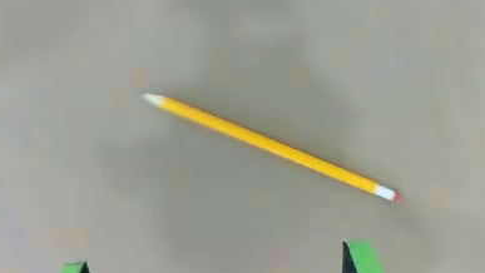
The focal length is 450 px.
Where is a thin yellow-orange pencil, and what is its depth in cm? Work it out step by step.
Location: (270, 148)
Opposite edges: (143, 94), (398, 198)
Span in the image = √((398 − 143)² + (198 − 94)²) = 275 px
Real span ≈ 18.7 cm
Distance = focal length × real span ÷ span in the image = 450 × 18.7 ÷ 275 = 30.6 cm
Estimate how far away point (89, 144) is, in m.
0.316
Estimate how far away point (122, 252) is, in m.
0.331
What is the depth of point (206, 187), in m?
0.311
